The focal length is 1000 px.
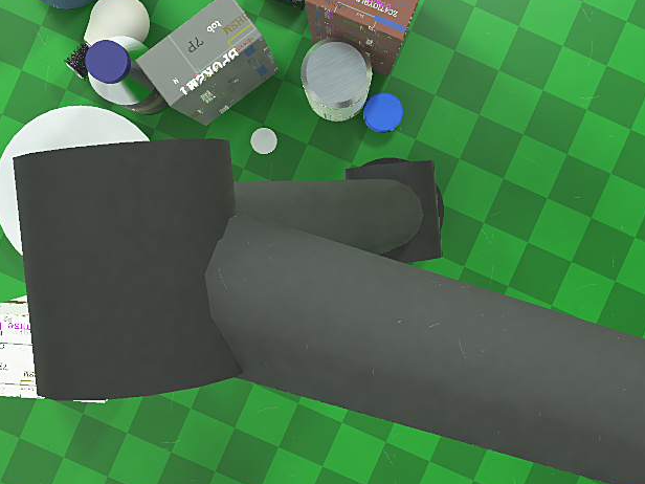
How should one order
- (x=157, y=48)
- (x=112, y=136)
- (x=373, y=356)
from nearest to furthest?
(x=373, y=356)
(x=157, y=48)
(x=112, y=136)

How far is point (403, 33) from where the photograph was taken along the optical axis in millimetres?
675

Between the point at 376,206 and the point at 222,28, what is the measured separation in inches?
7.37

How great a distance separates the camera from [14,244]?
0.871 meters

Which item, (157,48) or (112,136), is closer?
(157,48)

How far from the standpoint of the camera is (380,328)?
12.60 inches

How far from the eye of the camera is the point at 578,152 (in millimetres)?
875

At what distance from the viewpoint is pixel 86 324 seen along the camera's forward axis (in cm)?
30.1

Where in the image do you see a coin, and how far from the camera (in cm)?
(264, 140), 87.7 cm

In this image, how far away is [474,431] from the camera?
1.099 ft

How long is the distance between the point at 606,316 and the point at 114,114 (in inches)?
18.24

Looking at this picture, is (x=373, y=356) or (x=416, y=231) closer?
(x=373, y=356)

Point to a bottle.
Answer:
(123, 75)

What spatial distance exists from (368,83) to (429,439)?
331mm

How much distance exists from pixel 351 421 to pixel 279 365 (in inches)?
22.90

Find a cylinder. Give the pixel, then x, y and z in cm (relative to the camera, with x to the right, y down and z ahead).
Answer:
(382, 112), at (5.1, -11.0, 85.5)

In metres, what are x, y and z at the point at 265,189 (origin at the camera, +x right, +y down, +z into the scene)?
(-0.024, -0.023, 0.430)

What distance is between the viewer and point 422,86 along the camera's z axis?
875 millimetres

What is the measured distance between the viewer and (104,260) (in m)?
0.300

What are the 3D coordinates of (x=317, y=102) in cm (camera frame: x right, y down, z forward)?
(-0.3, -10.4, 74.7)
